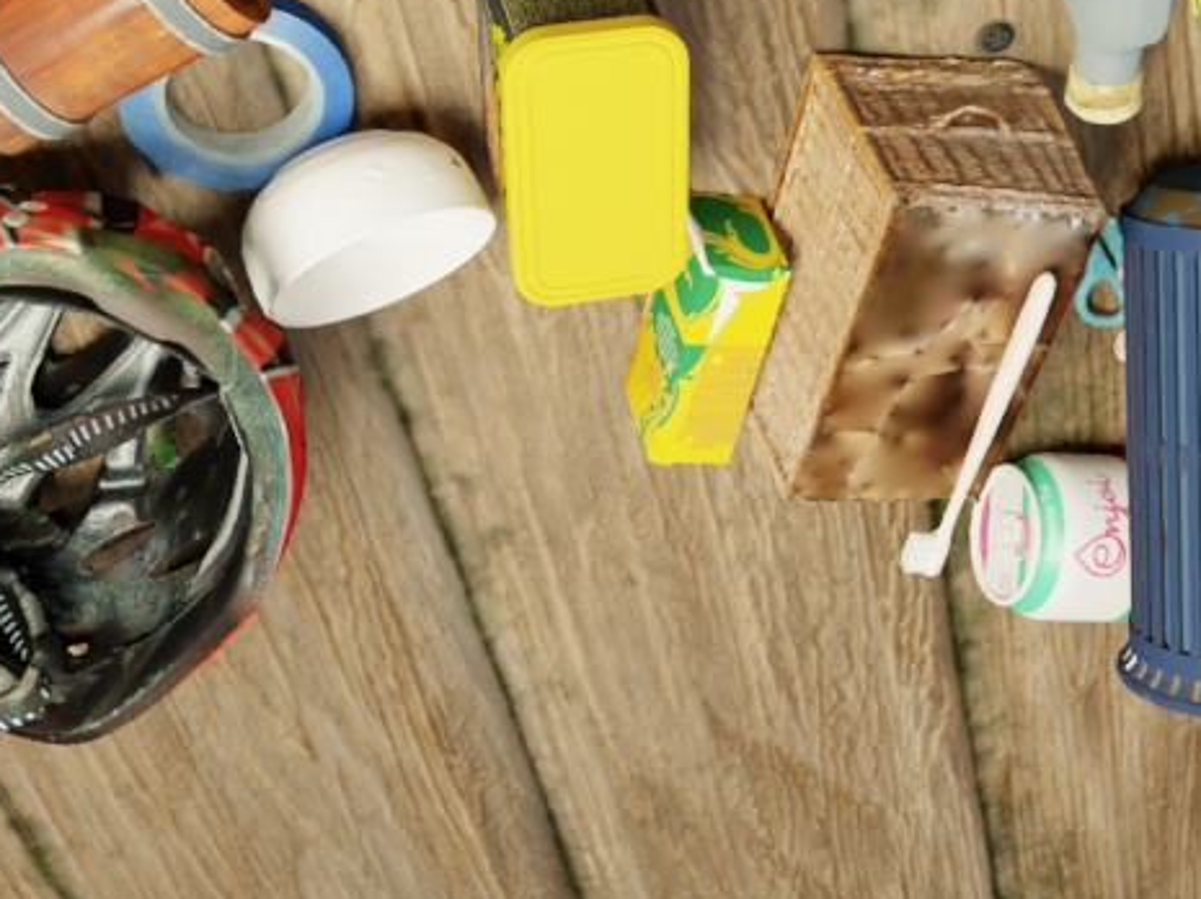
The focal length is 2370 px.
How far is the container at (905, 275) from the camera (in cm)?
109.8
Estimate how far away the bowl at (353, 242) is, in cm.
100.1
